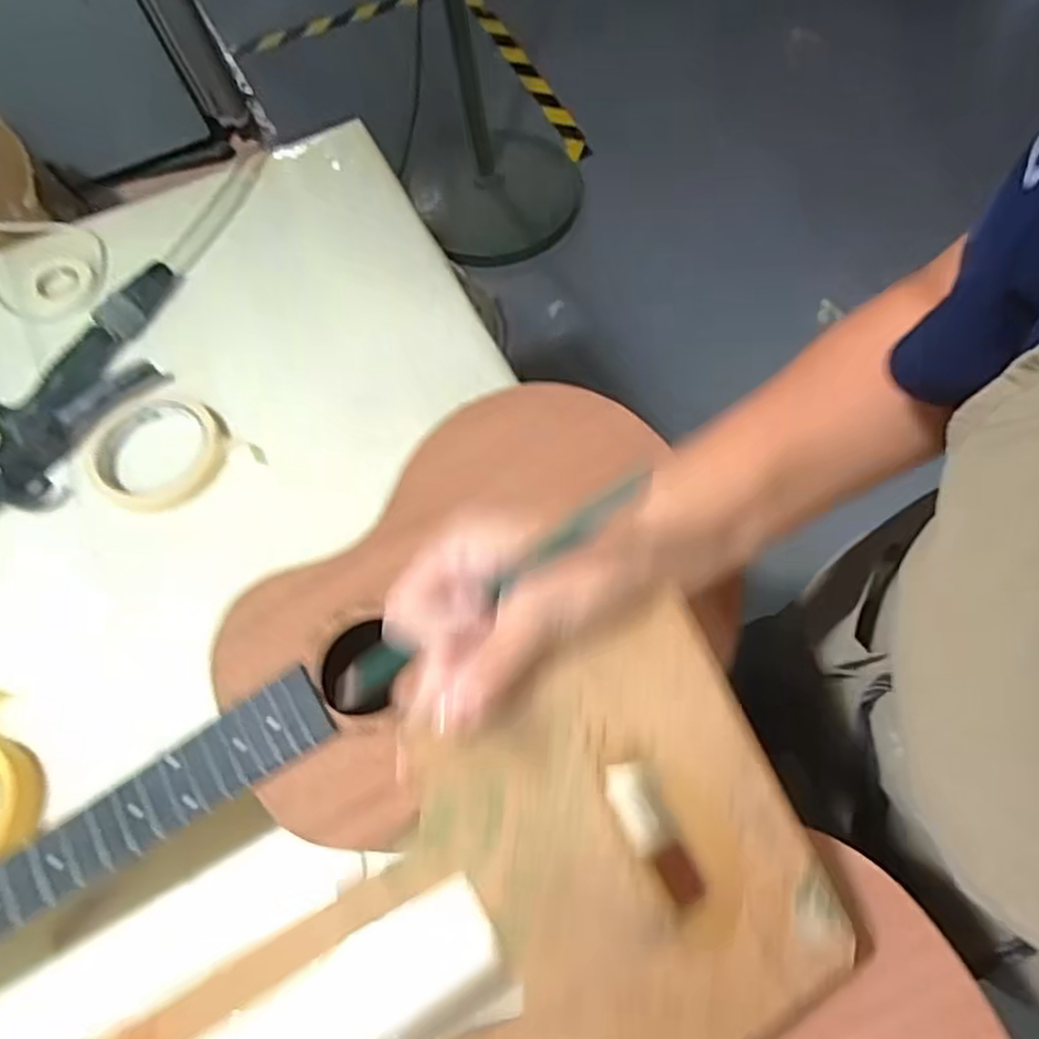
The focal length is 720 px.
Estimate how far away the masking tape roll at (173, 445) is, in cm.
54.7
